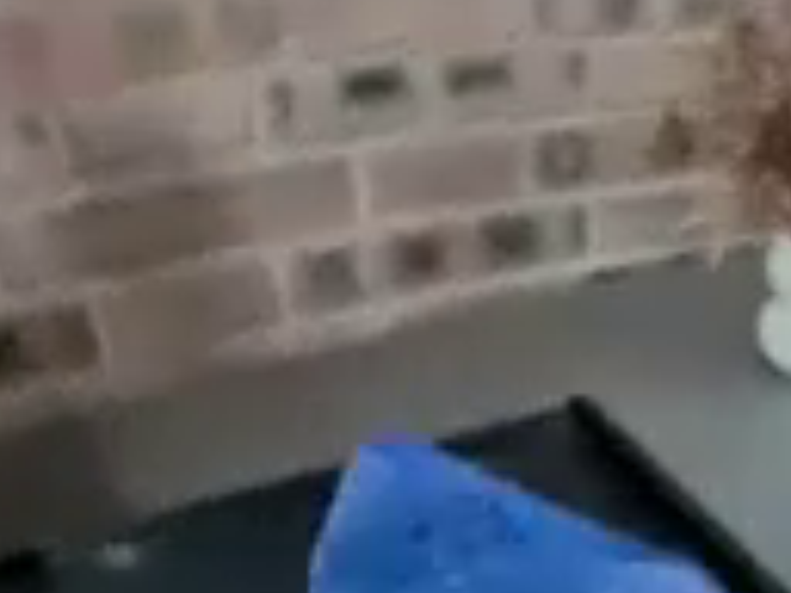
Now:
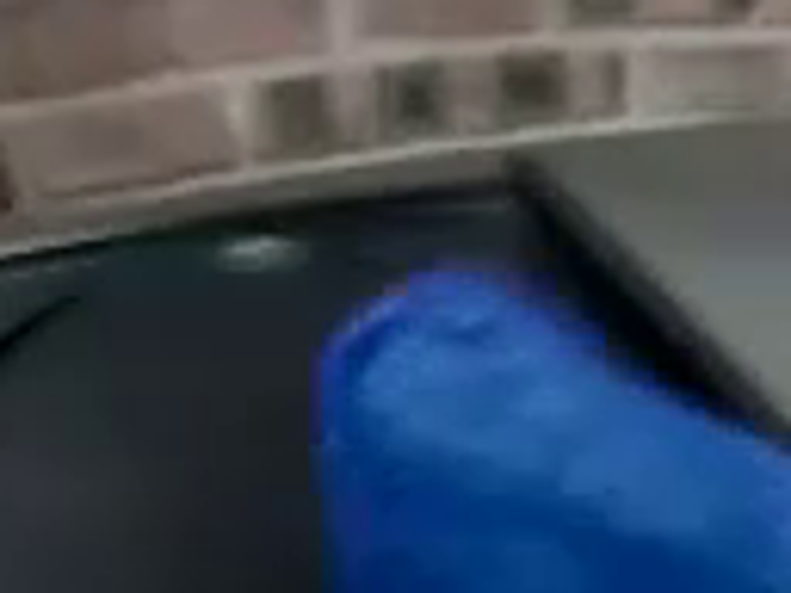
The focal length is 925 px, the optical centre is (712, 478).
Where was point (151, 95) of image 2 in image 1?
[212, 269]
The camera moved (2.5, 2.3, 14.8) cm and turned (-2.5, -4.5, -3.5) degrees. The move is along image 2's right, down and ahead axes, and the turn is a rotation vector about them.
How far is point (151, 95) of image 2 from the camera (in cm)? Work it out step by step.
In image 1: (212, 269)
Lens distortion: too large to triangulate
Depth by eye ~ 43.2 cm
